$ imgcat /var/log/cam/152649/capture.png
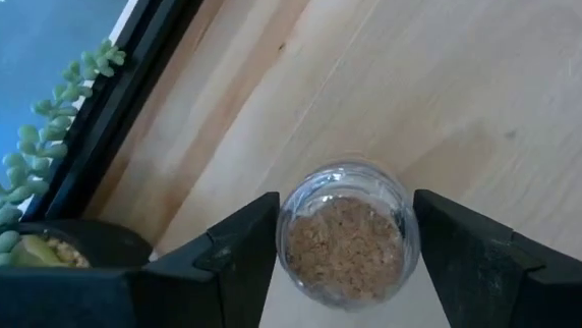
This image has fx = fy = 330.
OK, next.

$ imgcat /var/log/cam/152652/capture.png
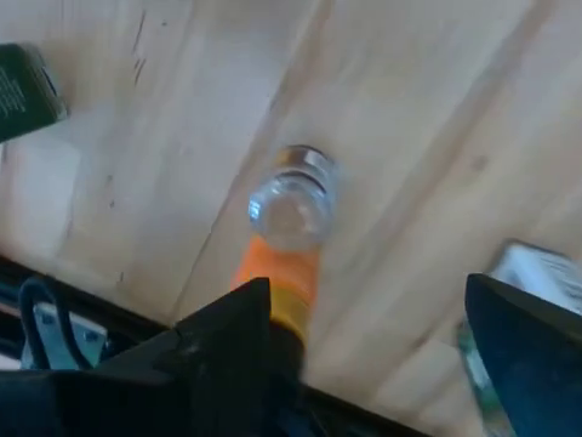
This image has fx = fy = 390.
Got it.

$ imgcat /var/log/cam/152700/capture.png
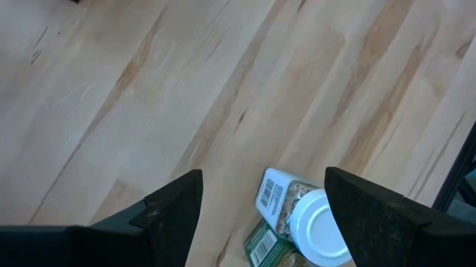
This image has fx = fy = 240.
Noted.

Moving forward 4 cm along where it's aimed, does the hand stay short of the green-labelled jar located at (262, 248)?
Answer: Yes
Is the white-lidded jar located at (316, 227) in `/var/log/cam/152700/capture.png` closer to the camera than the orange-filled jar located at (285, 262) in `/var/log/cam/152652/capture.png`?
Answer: Yes
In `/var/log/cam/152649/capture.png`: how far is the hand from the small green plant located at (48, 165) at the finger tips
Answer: 18.1 cm
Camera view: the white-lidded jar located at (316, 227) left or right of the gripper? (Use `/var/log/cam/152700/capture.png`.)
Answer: Right
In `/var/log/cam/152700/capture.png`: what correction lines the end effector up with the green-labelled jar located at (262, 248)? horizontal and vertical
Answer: 0.9 cm to the right; 10.6 cm down
